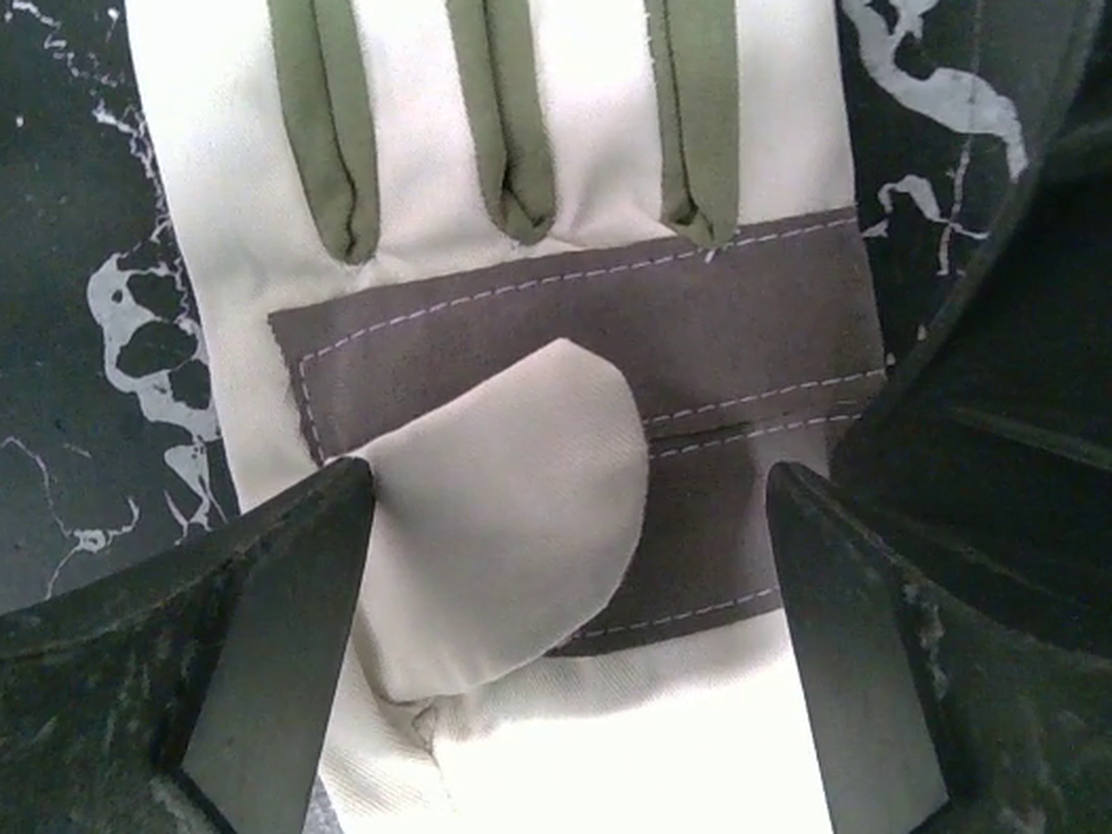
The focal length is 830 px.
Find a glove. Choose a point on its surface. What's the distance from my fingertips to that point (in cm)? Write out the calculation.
Where the fingertips would meet: pixel (568, 481), depth: about 14.9 cm
Glove: pixel (496, 127), depth: about 15.6 cm
Forward = object depth - fingertip depth = 15.6 - 14.9 = 0.7 cm
Right of the fingertips: about -1.4 cm
Down from the fingertips: about -6.6 cm
Distance = sqrt(forward^2 + right^2 + down^2) = sqrt(0.7^2 + (-1.4)^2 + (-6.6)^2) = 6.8 cm
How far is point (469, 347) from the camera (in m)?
0.157
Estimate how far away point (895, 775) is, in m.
0.091
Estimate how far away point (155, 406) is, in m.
0.174
